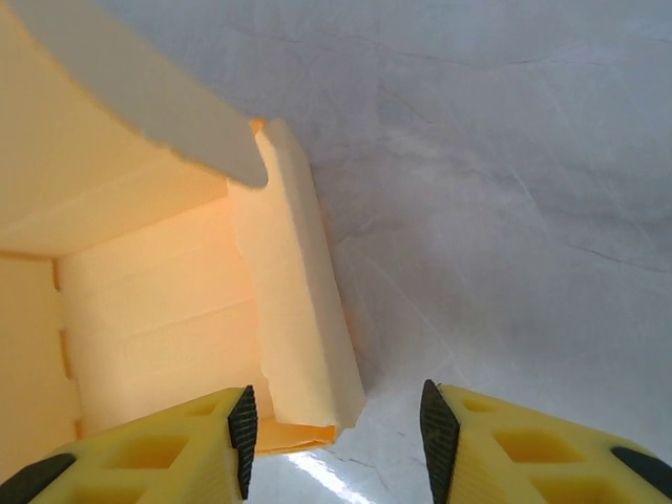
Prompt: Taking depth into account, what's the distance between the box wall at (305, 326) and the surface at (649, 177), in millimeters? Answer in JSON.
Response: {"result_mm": 126}

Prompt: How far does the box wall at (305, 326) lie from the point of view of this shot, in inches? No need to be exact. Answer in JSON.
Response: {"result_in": 5}

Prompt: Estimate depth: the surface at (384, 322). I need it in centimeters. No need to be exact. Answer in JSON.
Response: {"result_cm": 16}

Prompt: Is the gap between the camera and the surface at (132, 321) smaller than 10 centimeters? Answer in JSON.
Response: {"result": false}

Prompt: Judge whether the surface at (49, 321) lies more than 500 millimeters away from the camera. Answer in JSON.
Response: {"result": false}

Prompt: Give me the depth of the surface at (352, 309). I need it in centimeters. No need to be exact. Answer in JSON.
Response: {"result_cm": 17}

